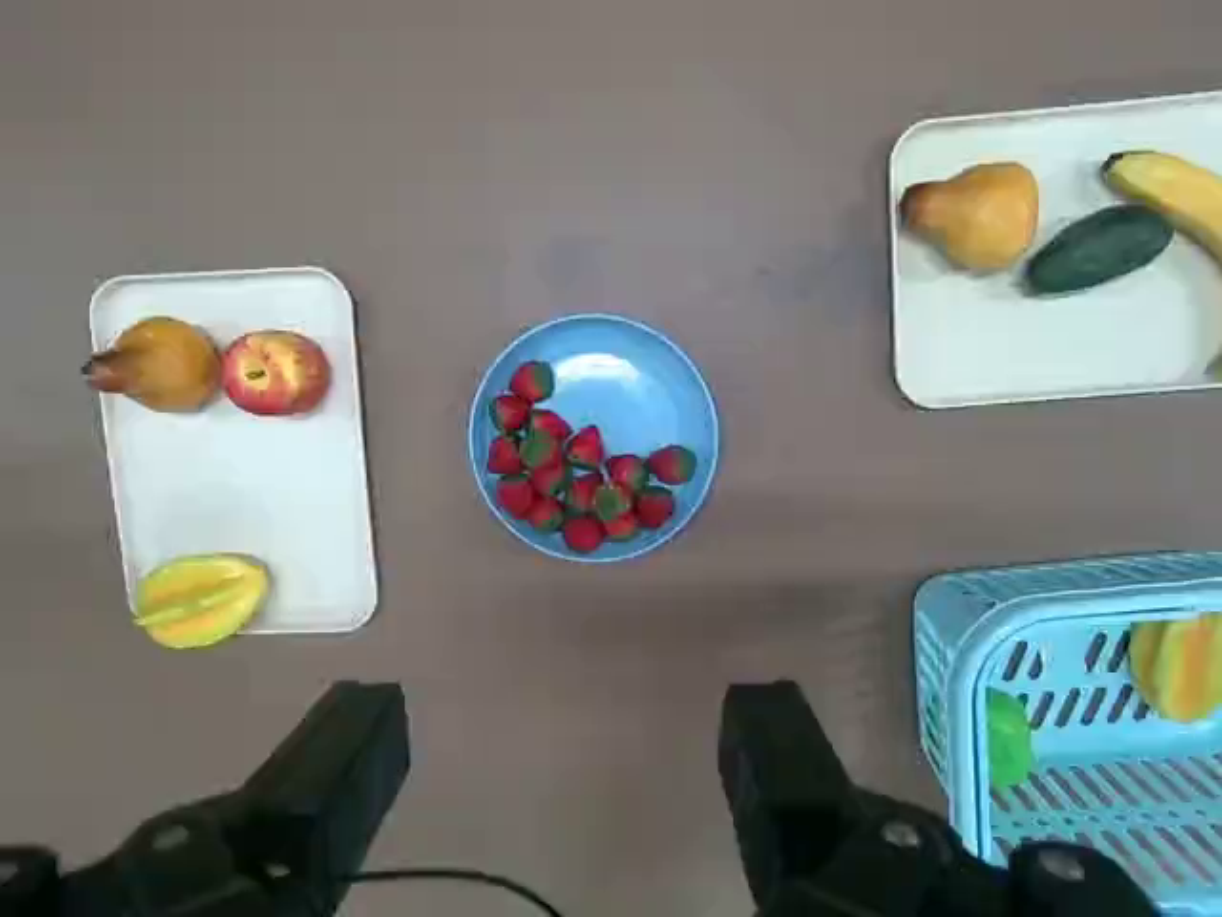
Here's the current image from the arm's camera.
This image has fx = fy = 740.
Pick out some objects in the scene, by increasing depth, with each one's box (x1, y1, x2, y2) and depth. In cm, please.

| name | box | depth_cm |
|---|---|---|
| green cucumber | [1025, 204, 1174, 296] | 53.4 |
| red apple | [221, 331, 330, 416] | 55.9 |
| red strawberry | [508, 361, 554, 403] | 57.7 |
| red strawberry | [489, 395, 531, 432] | 57.8 |
| red strawberry | [647, 445, 697, 485] | 57.9 |
| red strawberry | [519, 432, 561, 470] | 58.0 |
| red strawberry | [565, 426, 603, 468] | 58.0 |
| red strawberry | [607, 455, 649, 493] | 58.2 |
| red strawberry | [529, 409, 573, 443] | 58.3 |
| red strawberry | [603, 512, 640, 541] | 58.4 |
| white tray | [890, 92, 1222, 409] | 58.5 |
| red strawberry | [487, 436, 523, 474] | 58.6 |
| red strawberry | [636, 485, 674, 529] | 58.8 |
| blue plastic basket | [915, 552, 1222, 915] | 58.9 |
| red strawberry | [567, 470, 603, 514] | 58.9 |
| red strawberry | [496, 474, 537, 520] | 59.0 |
| red strawberry | [527, 497, 565, 533] | 59.1 |
| red strawberry | [561, 516, 605, 554] | 59.2 |
| blue bowl | [468, 315, 720, 562] | 59.9 |
| white tray | [90, 267, 378, 634] | 62.8 |

